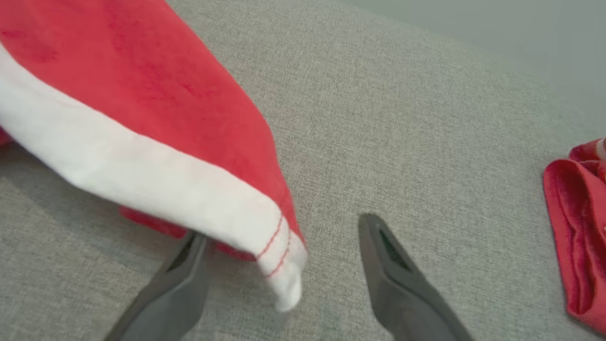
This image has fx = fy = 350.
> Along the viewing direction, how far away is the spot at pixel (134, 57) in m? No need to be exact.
approx. 0.13 m
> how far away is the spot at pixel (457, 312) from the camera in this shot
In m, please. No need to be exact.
approx. 0.15 m
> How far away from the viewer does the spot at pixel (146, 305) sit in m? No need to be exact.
approx. 0.07 m
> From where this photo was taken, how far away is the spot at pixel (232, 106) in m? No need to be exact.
approx. 0.12 m
